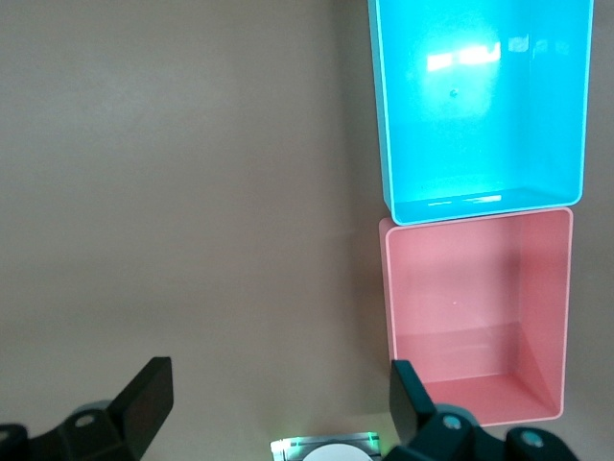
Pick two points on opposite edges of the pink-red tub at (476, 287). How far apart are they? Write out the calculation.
Real size ≈ 25.4 cm
Opposite edges: (387, 325), (567, 314)
Size in the image = √((567 - 387)² + (325 - 314)²) = 180 px
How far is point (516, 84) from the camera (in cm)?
52.7
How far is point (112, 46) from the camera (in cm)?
50.4
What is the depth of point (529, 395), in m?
0.598
